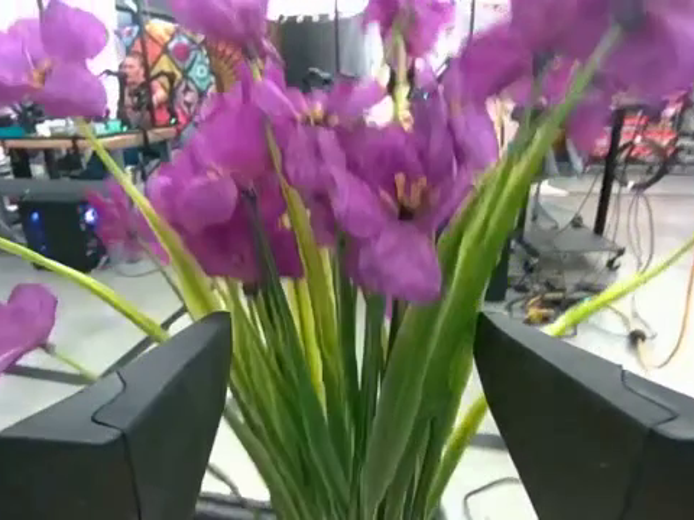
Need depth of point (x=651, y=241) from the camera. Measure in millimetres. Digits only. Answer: 3222
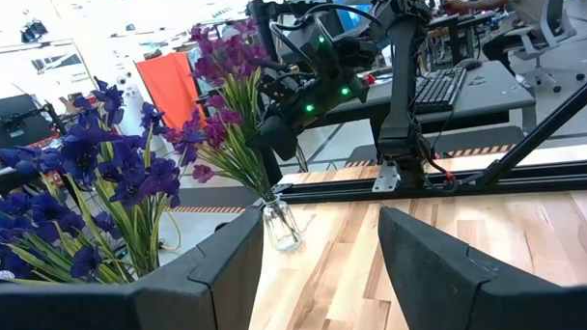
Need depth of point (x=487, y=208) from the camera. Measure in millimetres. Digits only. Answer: 567
